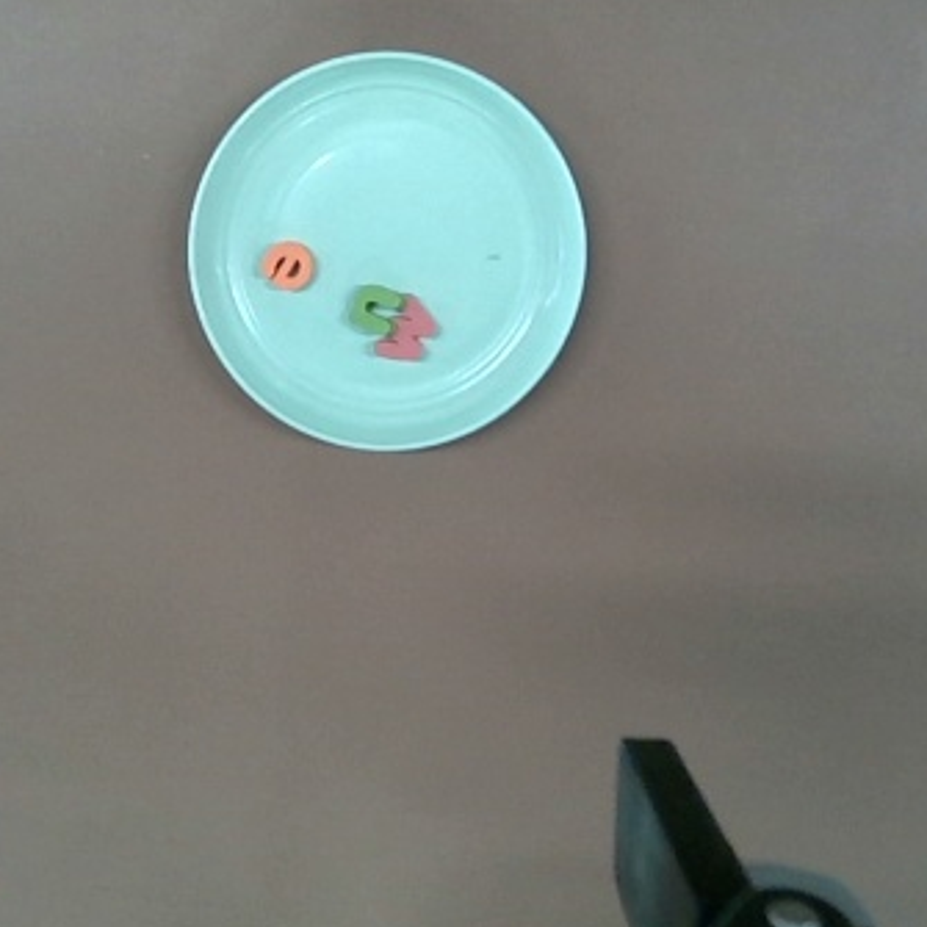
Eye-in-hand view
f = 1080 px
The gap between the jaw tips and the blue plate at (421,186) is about 415 millimetres.
